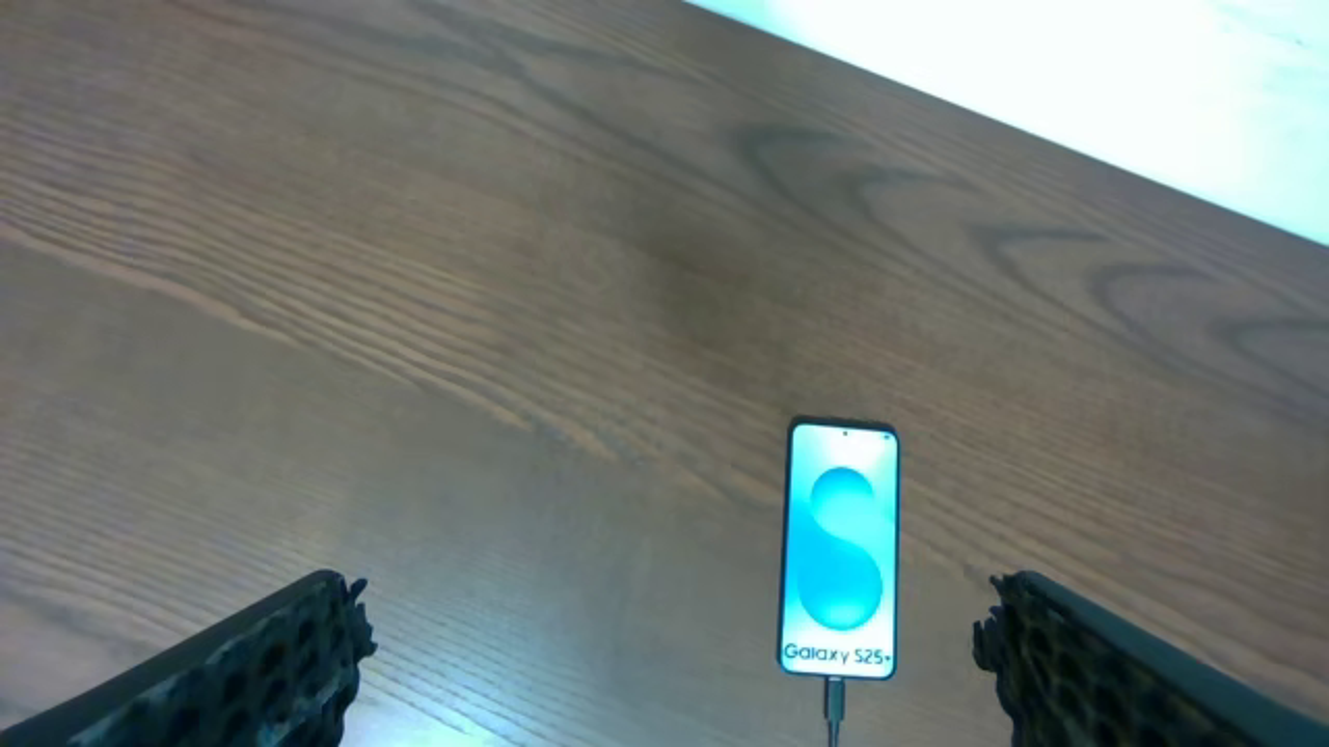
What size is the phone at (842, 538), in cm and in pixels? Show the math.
Real span ≈ 15.9 cm
Edge pixels: (836, 674), (848, 422)
Span in the image = √((848 − 836)² + (674 − 422)²) = 252 px
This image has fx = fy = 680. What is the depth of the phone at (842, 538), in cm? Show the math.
Depth = focal length × real span / span in the image = 680 × 15.9 / 252 = 42.9 cm
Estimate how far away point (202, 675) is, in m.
0.068
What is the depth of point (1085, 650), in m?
0.073
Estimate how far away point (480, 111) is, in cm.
48.3
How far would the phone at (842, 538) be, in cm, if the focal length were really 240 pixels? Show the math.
Depth = focal length × real span / span in the image = 240 × 15.9 / 252 = 15.1 cm
